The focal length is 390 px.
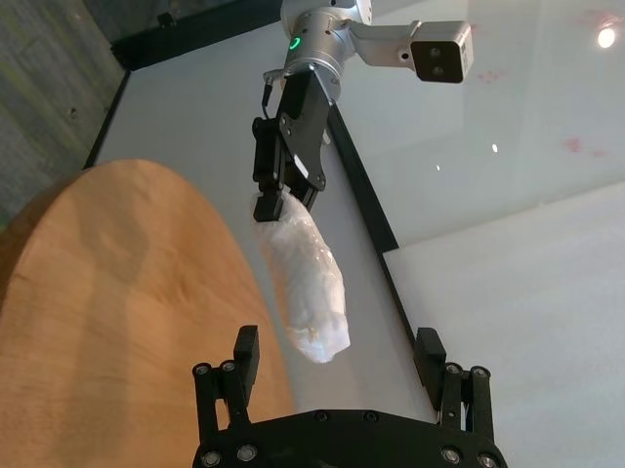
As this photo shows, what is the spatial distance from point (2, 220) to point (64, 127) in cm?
57.9

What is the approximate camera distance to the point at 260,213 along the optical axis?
28.4cm

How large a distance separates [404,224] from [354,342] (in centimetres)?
33.1

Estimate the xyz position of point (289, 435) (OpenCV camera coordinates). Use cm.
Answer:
(-0.7, 5.7, 10.9)

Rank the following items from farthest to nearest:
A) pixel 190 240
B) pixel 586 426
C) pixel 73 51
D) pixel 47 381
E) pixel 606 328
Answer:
1. pixel 73 51
2. pixel 606 328
3. pixel 586 426
4. pixel 190 240
5. pixel 47 381

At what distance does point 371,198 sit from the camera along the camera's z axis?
40.35 inches

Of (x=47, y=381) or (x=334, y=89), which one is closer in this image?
(x=47, y=381)

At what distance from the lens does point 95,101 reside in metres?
1.820

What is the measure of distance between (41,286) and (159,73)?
2.176 metres

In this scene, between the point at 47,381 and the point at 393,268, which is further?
the point at 393,268

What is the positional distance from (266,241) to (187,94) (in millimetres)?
1770

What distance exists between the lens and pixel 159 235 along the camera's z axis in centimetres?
39.5

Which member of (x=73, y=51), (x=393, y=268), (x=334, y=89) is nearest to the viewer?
(x=334, y=89)

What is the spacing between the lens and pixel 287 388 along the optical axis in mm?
701

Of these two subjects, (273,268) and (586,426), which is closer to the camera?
(273,268)

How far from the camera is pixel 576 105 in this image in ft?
3.481

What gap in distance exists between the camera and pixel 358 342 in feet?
2.535

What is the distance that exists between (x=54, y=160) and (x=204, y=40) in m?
1.178

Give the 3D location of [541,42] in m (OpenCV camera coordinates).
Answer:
(0.780, -0.661, 1.298)

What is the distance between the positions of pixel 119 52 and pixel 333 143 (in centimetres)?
167.2

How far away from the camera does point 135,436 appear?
0.266m

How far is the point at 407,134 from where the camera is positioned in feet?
3.865

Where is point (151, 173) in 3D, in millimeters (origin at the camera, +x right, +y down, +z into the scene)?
(-175, -69, 419)
